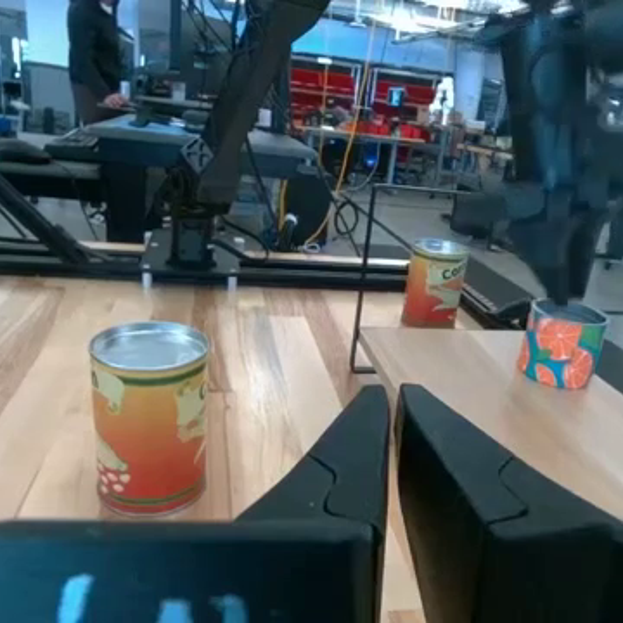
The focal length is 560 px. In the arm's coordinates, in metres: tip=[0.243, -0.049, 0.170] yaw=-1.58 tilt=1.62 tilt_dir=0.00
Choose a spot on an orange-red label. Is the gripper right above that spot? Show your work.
Orange-red label: at (566, 348)
Where the gripper would land: below the picture
Gap right in the picture ≈ 0.186 m
Gap up in the picture ≈ 0.326 m
Picture right, in the arm's axes = (cos(yaw), sin(yaw)) = (cos(-1.58), sin(-1.58)) = (-0.009, -1.000)
Picture up, in the arm's axes = (-sin(yaw), cos(yaw)) = (1.000, -0.009)
Move = gap right × picture right + gap up × picture up = 0.186 × (-0.009, -1.000) + 0.326 × (1.000, -0.009) = (0.324, -0.189) m
Target = tip + move = (0.243, -0.049) + (0.324, -0.189) = (0.567, -0.238) m
Distance to move = √(0.324² + (-0.189)²) = 0.375 m
Lined up (within 0.02 m)? 0.375 ≥ 0.02, so no
